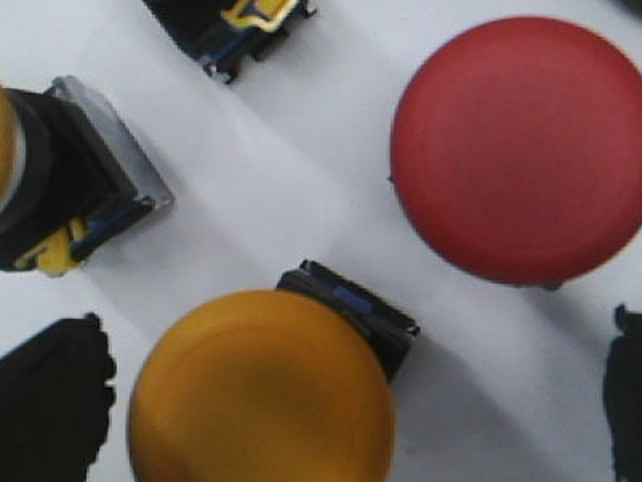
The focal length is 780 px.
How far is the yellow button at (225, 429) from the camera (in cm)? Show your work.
Physical span ≈ 3.8 cm
Endpoints: (128, 429), (393, 429)
Span in pixels = 393 - 128 = 265 px
Distance = focal length × physical span / span in pixels = 780 × 3.8 / 265 = 11.2 cm
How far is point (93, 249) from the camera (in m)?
0.173
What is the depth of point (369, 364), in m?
0.112
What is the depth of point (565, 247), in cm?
10.8
